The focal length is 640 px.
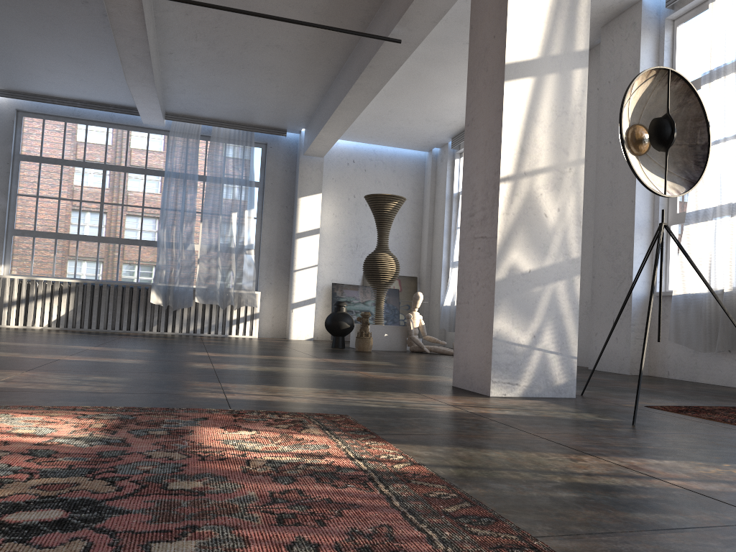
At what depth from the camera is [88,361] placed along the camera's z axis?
4.70 meters

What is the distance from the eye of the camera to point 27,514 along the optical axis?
1.18m

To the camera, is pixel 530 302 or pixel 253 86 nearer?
pixel 530 302

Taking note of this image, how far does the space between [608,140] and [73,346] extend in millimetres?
6094

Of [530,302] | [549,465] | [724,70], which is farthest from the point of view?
[724,70]

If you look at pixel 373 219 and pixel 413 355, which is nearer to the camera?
pixel 413 355

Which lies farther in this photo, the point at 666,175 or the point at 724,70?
the point at 724,70

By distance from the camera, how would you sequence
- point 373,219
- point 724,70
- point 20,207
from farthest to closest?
1. point 373,219
2. point 20,207
3. point 724,70

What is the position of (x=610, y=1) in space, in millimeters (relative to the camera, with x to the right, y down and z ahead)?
(2310, -3093, 6833)

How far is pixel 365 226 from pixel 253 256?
2.41 m

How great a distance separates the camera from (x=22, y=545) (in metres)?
1.03

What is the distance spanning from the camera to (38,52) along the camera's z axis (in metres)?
9.03

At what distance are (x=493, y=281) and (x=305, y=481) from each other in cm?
249

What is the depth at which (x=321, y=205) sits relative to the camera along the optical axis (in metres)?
12.6

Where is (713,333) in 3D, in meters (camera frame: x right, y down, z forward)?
(2.85, 0.39, 5.70)

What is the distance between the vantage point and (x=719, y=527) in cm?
137

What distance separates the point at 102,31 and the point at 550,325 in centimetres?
733

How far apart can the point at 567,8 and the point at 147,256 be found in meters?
9.42

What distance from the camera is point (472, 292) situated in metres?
4.10

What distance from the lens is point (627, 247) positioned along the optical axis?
6.71m

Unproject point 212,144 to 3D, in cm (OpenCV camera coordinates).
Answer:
(-336, -267, 1170)

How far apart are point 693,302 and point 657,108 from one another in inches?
107

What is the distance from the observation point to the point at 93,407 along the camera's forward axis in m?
2.40
